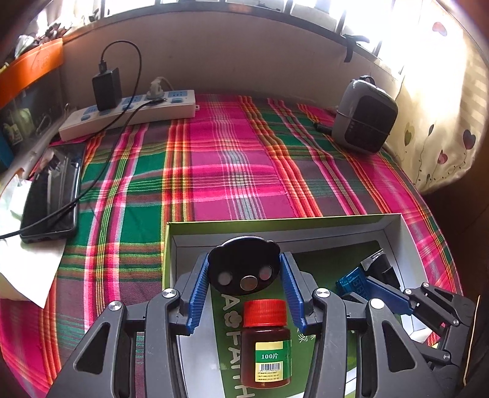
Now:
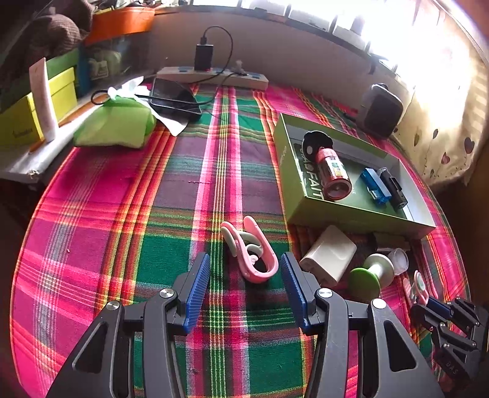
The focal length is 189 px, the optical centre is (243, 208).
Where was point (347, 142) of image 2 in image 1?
[312, 227]
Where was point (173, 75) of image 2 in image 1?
[74, 128]
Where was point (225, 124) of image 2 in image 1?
[103, 240]
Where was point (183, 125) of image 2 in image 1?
[60, 254]
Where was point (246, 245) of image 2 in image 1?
out of view
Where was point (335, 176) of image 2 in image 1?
[255, 379]
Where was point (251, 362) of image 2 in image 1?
out of view
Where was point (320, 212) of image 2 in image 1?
out of view
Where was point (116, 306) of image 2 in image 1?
on the gripper
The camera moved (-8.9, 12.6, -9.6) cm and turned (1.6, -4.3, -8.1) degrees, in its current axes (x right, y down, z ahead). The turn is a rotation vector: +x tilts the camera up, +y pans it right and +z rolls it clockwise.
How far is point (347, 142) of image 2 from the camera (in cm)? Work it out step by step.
In image 1: (312, 227)
Lens distortion: too large to triangulate
Depth ≈ 23.8 cm
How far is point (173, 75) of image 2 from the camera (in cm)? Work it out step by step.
In image 1: (74, 128)
Lens distortion: too large to triangulate
Depth ≈ 31.2 cm
